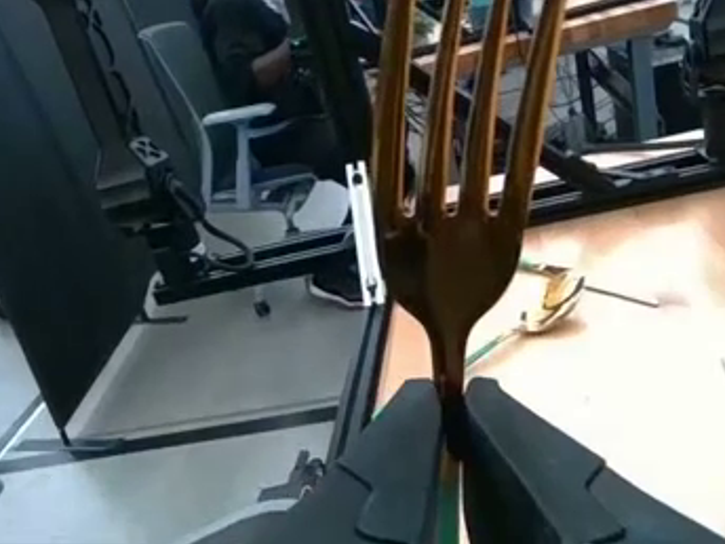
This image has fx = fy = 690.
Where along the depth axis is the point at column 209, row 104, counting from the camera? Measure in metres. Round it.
2.92 m, roughly.
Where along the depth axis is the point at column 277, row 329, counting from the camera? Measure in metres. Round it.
2.96 m, roughly.
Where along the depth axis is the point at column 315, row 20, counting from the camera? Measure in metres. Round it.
0.65 m, roughly.
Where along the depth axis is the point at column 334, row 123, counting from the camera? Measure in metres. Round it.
0.69 m, roughly.
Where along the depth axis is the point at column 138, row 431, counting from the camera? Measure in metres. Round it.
2.53 m, roughly.
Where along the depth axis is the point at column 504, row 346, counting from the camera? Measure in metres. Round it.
0.52 m, roughly.
